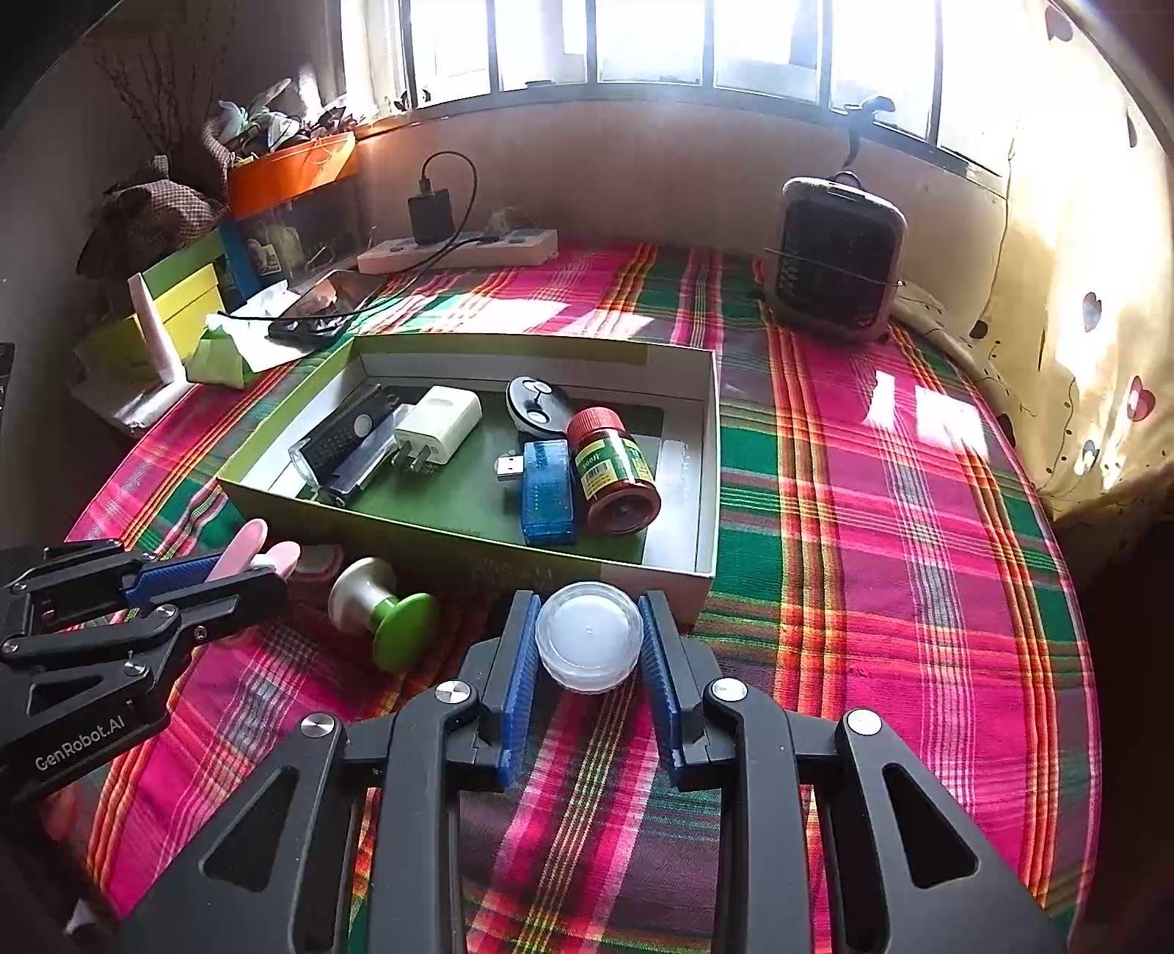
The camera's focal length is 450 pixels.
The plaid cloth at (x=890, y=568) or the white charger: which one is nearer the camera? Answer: The plaid cloth
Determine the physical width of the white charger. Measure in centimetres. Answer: About 5 centimetres
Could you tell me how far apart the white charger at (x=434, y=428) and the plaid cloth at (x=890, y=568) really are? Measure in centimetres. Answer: About 24 centimetres
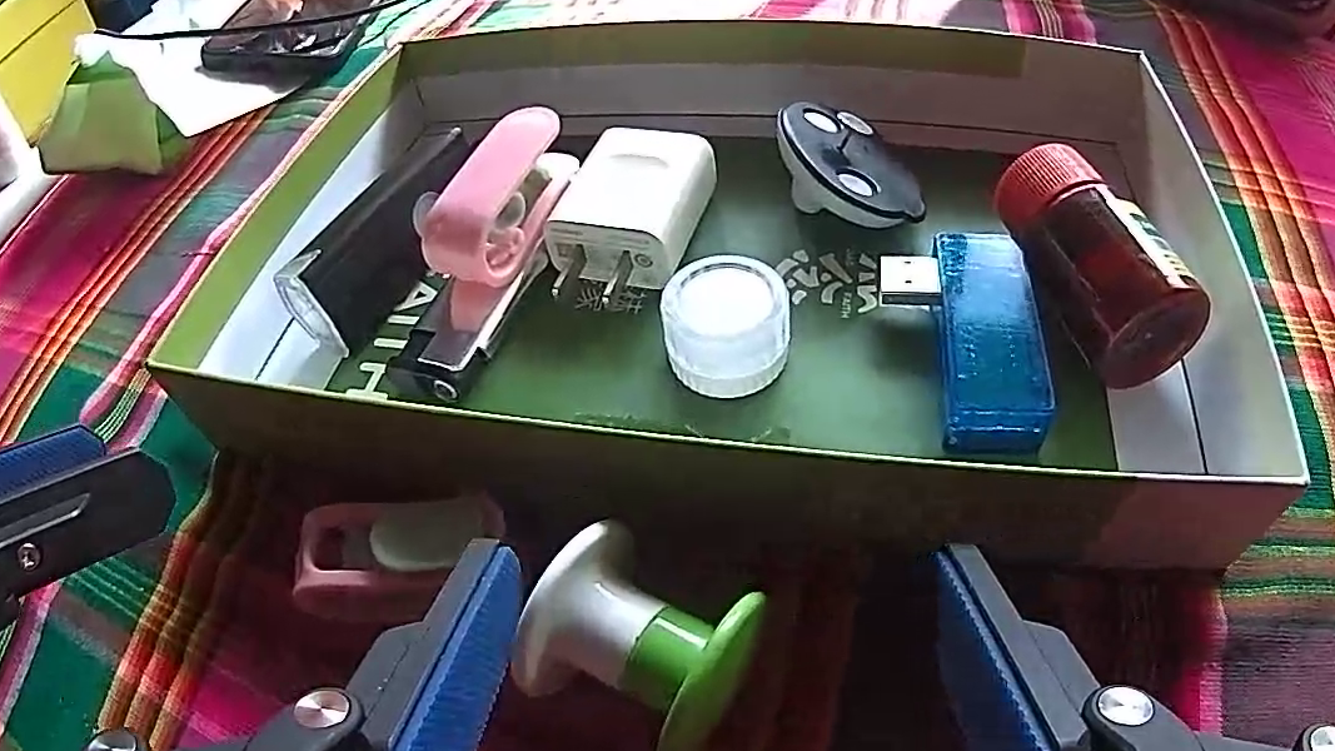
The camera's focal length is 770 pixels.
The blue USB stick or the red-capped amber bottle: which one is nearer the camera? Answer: The red-capped amber bottle
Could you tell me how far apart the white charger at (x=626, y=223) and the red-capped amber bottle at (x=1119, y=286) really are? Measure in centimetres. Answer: About 11 centimetres
